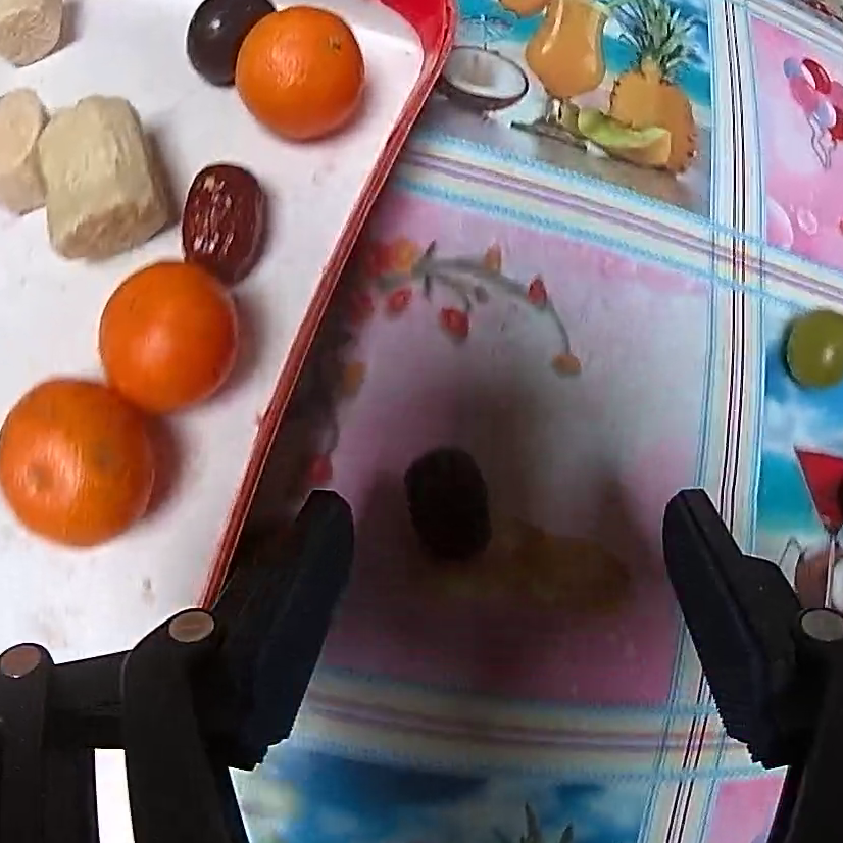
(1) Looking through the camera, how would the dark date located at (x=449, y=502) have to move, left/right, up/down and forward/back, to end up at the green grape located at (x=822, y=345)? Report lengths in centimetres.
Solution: 10.9 cm to the right, 3.5 cm up, 3.8 cm forward
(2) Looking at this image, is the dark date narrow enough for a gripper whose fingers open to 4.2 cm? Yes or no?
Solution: Yes
